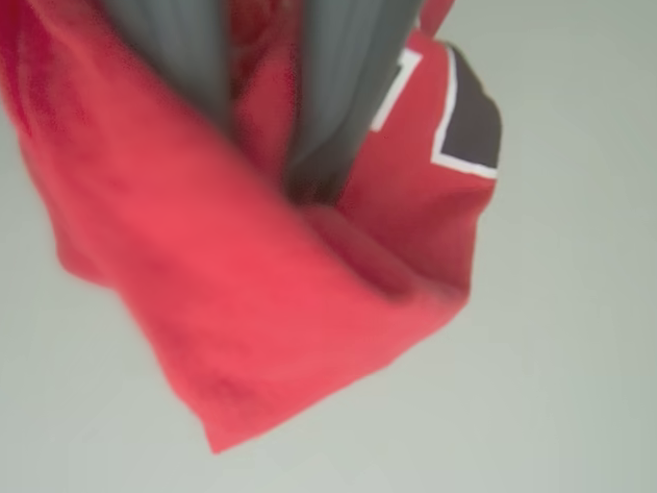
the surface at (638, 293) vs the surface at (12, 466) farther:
the surface at (638, 293)
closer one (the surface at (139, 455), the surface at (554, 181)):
the surface at (139, 455)
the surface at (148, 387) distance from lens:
49.9cm
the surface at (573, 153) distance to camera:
62.1cm
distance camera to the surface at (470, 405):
52.3cm
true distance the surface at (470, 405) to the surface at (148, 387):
32.8cm
